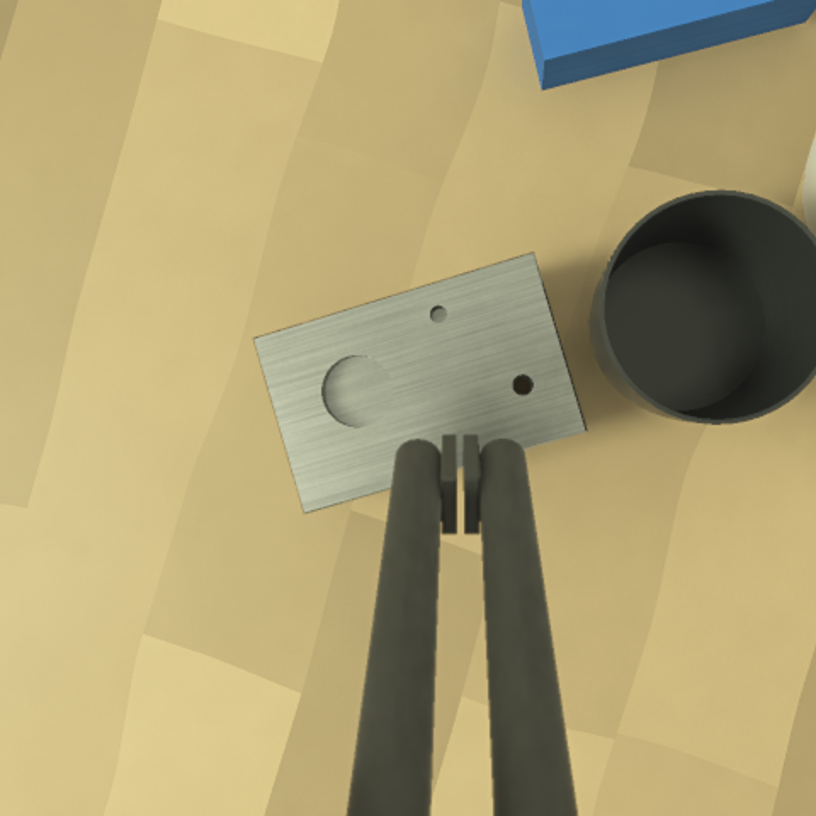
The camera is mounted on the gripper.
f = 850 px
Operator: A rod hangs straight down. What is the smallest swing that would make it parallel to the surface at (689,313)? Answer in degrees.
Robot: About 90 degrees.
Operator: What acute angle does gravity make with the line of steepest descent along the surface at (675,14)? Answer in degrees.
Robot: About 89 degrees.
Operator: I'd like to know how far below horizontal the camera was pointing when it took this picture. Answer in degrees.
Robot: About 83 degrees.
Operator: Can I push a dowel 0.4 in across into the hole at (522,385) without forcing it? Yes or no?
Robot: No.
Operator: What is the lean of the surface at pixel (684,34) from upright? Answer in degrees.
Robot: About 0 degrees.
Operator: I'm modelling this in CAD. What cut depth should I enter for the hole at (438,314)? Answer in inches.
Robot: About 0.2 in.
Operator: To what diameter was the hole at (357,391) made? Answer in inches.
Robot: About 0.7 in.
